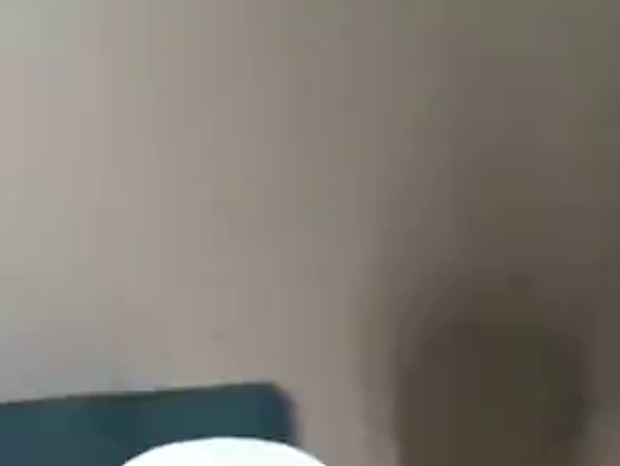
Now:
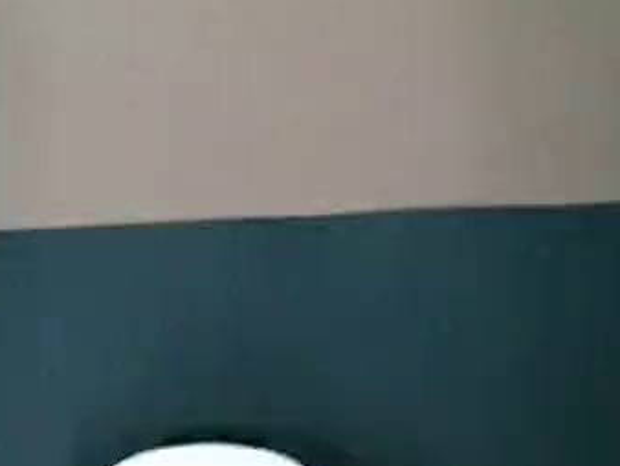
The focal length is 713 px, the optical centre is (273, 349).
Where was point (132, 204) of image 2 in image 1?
out of view
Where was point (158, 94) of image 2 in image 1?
out of view
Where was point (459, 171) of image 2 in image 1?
[115, 366]
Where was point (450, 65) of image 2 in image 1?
[107, 304]
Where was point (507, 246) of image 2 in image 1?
[145, 410]
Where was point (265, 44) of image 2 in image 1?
[0, 295]
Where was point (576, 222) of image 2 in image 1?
[183, 395]
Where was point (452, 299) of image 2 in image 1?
[115, 442]
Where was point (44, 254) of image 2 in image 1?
out of view
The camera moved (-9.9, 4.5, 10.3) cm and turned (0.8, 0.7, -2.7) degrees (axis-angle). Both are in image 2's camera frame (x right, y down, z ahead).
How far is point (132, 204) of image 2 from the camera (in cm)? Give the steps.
Same point in image 1: out of view, so can't triangulate
Depth by eye ≈ 15.4 cm
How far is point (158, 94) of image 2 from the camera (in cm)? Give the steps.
Same point in image 1: out of view, so can't triangulate
Depth by eye ≈ 15.4 cm
